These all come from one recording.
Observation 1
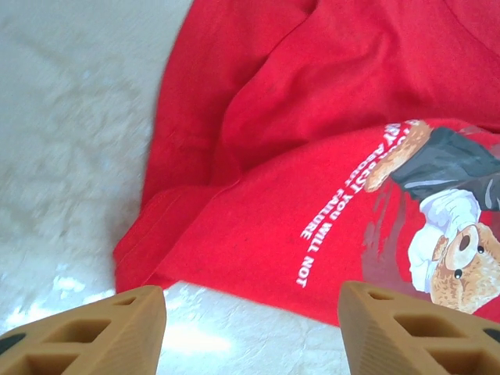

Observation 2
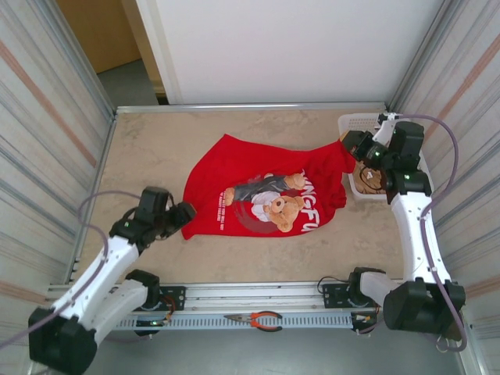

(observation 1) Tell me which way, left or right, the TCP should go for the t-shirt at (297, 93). right
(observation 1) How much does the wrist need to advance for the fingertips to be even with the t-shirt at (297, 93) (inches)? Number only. 5.1
